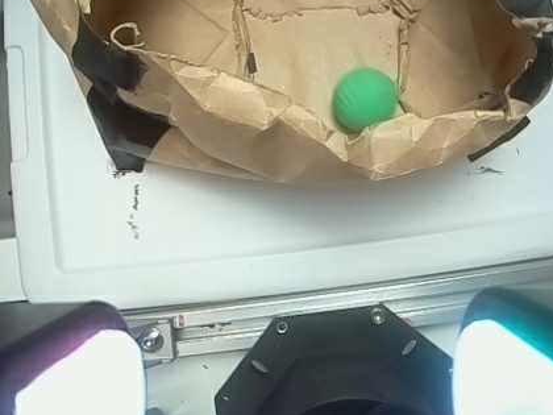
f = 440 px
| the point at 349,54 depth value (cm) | 29 |
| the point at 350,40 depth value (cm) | 29 |
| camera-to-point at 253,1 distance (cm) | 29 |
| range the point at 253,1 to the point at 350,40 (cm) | 7 |
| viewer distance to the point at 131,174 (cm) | 31 |
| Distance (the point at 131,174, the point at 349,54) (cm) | 17 |
